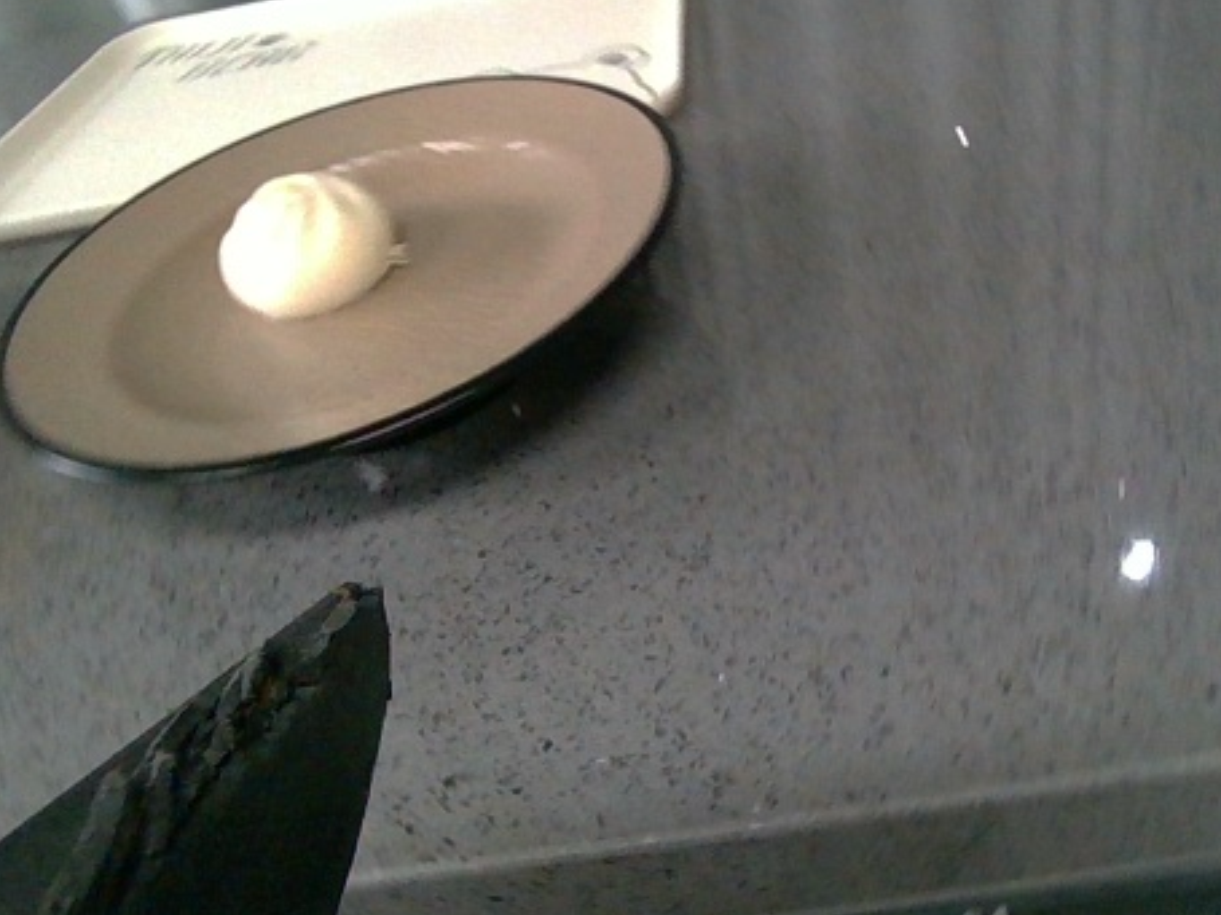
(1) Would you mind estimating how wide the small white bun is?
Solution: 58 millimeters
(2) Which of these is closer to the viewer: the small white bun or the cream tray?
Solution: the small white bun
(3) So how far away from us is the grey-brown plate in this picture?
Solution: 383 millimeters
